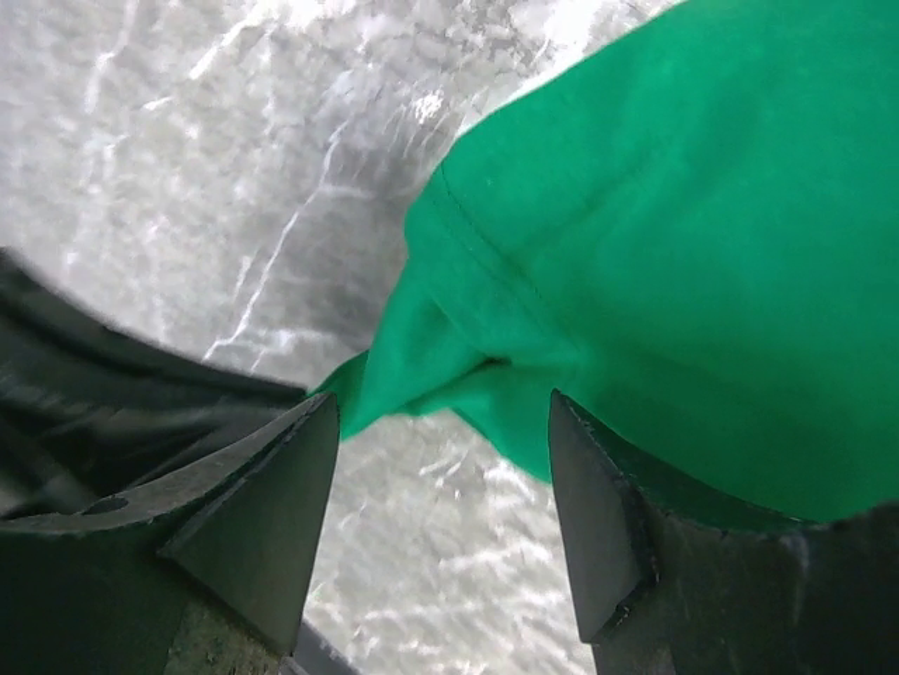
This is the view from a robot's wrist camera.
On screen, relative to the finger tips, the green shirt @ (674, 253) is higher.
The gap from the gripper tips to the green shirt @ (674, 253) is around 3.1 inches.
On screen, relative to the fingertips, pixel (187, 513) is lower.
